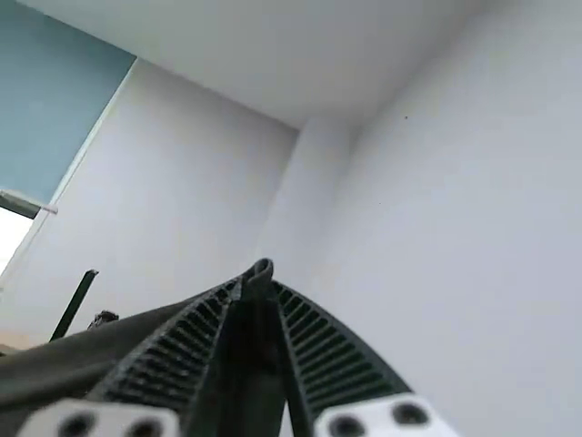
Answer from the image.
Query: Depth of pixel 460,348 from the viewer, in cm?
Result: 78.0 centimetres
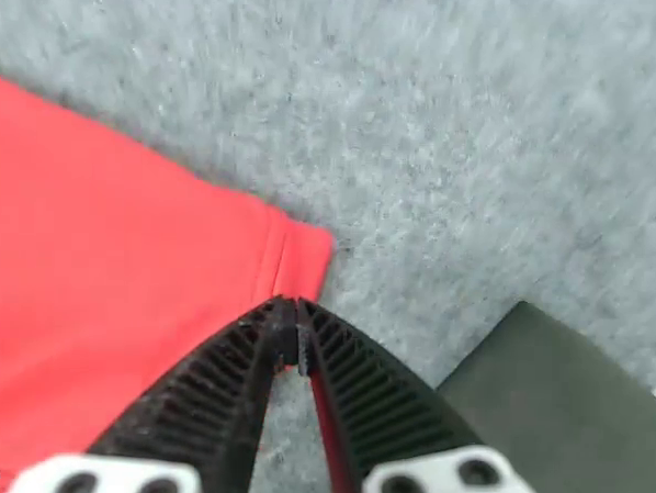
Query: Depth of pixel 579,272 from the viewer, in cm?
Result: 21.1 centimetres
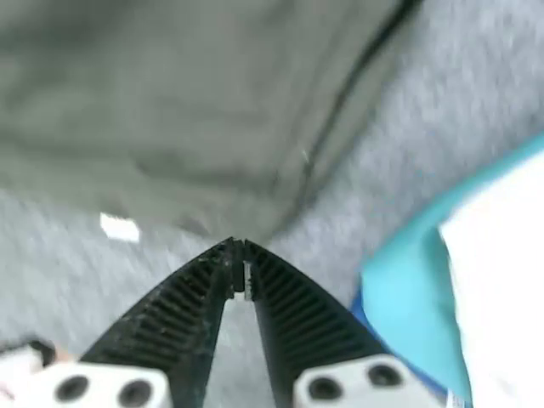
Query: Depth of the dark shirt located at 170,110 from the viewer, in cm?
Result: 18.6 centimetres
